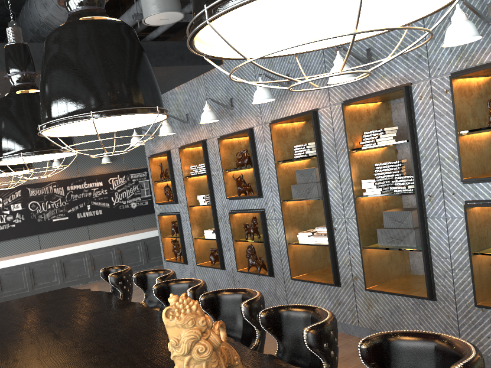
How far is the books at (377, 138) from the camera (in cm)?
486.4
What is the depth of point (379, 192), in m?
4.894
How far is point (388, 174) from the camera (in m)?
4.773
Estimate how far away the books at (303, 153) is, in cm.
570.3
